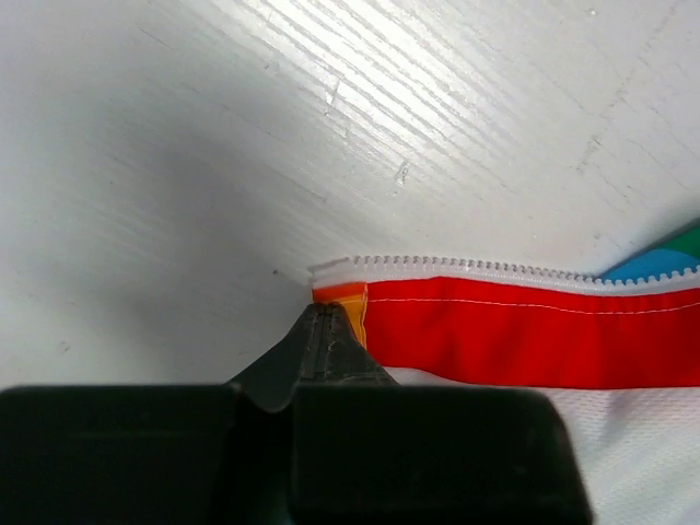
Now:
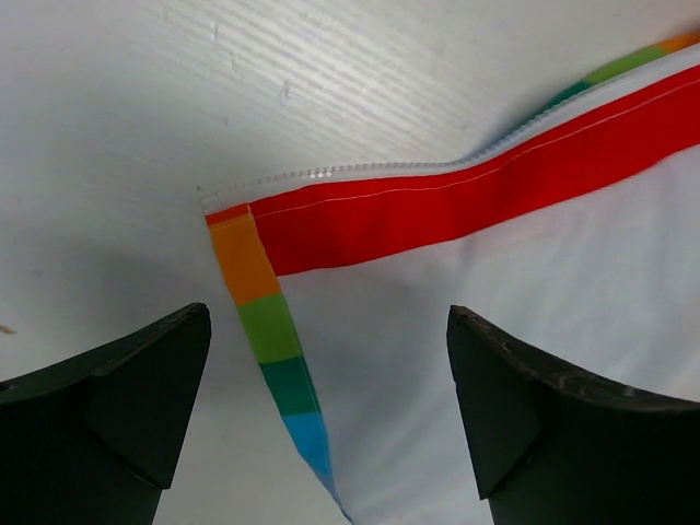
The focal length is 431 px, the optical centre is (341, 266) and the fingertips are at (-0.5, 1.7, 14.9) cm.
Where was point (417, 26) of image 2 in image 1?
[574, 115]
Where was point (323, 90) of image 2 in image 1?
[447, 177]
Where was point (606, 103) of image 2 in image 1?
out of view
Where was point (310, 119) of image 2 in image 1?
[425, 207]
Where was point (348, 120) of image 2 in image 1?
[468, 213]
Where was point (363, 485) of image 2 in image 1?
out of view
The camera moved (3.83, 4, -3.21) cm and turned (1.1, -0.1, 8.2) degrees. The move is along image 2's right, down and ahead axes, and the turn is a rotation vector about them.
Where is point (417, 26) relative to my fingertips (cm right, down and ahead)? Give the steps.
In image 1: (574, 115)
Lens distortion: small
Without the rotation = (574, 115) rotated by (-1.1, 0.1, -8.2) degrees = (550, 93)
Shift in x = 550 - 417 = 133 px
Pixels from centre = 550 - 341 = 209 px
Depth = (focal length · move right - pixels from centre · move ahead) / shift = (431 · 3.83 - 209 · (-3.21)) / 133 = (1650.73 - (-670.89)) / 133 = 2321.62 / 133 = 17.5 cm
Right of the camera = (x - centre x) · depth / focal length = (417 - 341) · 17.5 / 431 = 3.1 cm
Down from the camera = (y - centre y) · depth / focal length = (26 - 266) · 17.5 / 431 = -9.7 cm
Offset = (right, down, depth) - fingertips = (3.1, -9.7, 17.5) - (-0.5, 1.7, 14.9) = (3.6, -11.4, 2.6) cm
Would the fingertips close on that exact spot? no
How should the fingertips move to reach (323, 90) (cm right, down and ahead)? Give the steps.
In image 1: (447, 177)
Lens distortion: small
Without the rotation = (447, 177) rotated by (-1.1, 0.1, -8.2) degrees = (434, 171)
Shift in x = 434 - 323 = 111 px
Pixels from centre = 434 - 341 = 93 px
Depth = (focal length · move right - pixels from centre · move ahead) / shift = (431 · 3.83 - 93 · (-3.21)) / 111 = (1650.73 - (-298.53)) / 111 = 1949.26 / 111 = 17.6 cm
Right of the camera = (x - centre x) · depth / focal length = (323 - 341) · 17.6 / 431 = -0.7 cm
Down from the camera = (y - centre y) · depth / focal length = (90 - 266) · 17.6 / 431 = -7.2 cm
Offset = (right, down, depth) - fingertips = (-0.7, -7.2, 17.6) - (-0.5, 1.7, 14.9) = (-0.2, -8.9, 2.7) cm
Would the fingertips close on that exact spot? no
